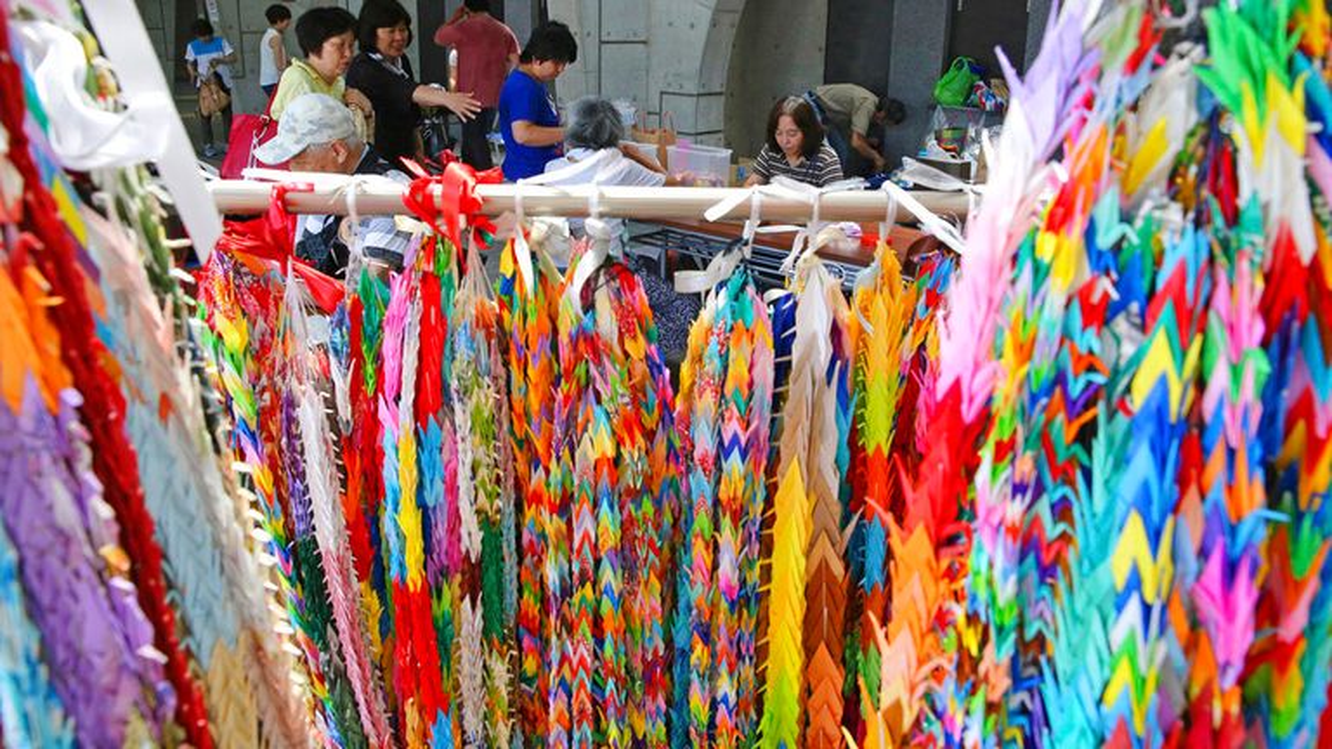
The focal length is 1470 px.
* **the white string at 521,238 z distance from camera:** 1.94 m
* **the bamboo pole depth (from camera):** 1.95 m
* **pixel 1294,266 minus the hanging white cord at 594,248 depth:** -0.71 m
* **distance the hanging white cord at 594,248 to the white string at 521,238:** 0.10 m
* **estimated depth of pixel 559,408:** 2.00 m
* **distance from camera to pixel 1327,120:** 1.24 m
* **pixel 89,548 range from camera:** 1.23 m
